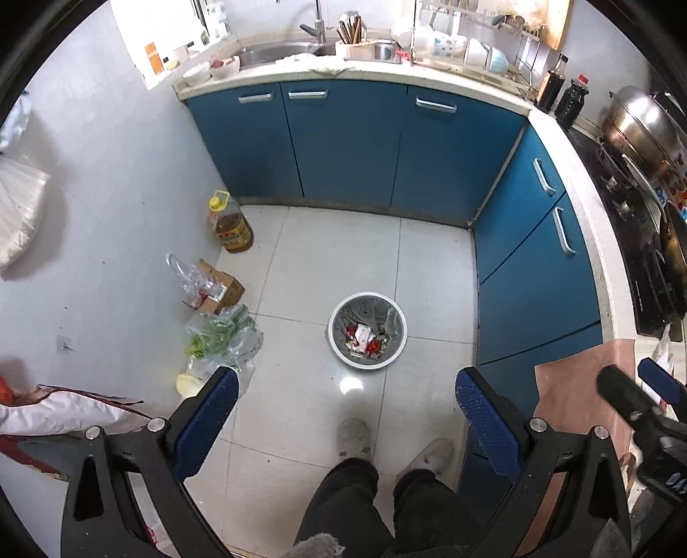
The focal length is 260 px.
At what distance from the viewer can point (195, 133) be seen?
81.6 centimetres

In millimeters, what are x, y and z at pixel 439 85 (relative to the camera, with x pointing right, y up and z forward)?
(278, 609, 565)

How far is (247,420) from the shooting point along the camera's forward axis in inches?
36.89

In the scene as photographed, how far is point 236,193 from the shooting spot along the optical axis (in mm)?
1241

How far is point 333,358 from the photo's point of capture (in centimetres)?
103.0

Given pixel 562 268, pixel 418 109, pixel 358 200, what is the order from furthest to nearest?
pixel 358 200, pixel 418 109, pixel 562 268

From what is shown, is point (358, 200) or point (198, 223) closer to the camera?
point (198, 223)

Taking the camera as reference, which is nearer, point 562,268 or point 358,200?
point 562,268

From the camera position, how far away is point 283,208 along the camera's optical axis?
4.323 feet

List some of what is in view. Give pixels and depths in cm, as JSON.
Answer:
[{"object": "cardboard box", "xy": [216, 287], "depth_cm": 98.5}, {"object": "oil jug", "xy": [229, 223], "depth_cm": 106.5}, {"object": "round white trash bin", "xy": [367, 330], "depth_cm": 97.4}]

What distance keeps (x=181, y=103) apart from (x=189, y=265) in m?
0.677

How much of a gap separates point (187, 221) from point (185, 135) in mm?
367

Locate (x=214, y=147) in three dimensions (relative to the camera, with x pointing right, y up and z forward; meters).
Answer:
(-0.572, 0.628, 0.920)

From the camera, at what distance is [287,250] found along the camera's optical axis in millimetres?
1222

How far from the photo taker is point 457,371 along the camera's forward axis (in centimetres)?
98.0

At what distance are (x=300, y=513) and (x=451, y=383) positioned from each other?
83.3 cm

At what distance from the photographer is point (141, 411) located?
692 millimetres

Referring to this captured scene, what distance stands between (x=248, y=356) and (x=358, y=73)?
3.616ft
